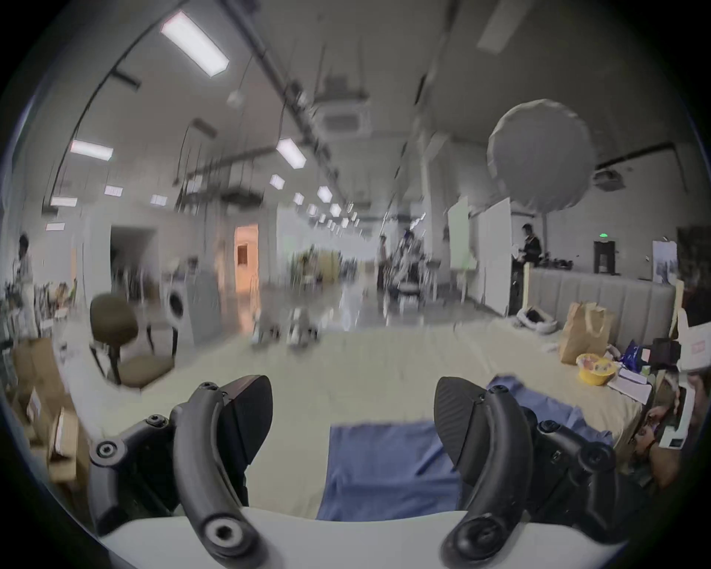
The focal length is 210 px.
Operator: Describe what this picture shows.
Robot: Two black robot grippers reach over a pale cloth-covered surface with blue fabric on it, in a large bright indoor workspace with a chair, assorted items and people in the background.
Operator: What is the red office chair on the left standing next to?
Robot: The chair on the left is not red but a dark olive-brown, and it stands near a white front-loading washing machine.
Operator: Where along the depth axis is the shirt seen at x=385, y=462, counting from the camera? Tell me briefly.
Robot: The shirt seen at x=385, y=462 sits about 1.1 ft away.
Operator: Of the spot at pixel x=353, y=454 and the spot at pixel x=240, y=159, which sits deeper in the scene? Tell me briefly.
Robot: Probably the spot at pixel x=240, y=159.
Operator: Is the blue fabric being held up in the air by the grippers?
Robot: No, the blue fabric is lying on the pale surface.
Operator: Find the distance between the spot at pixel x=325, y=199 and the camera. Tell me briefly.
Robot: 24.7 ft, roughly.
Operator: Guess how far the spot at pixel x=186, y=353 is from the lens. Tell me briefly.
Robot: I'd say 5.7 ft.
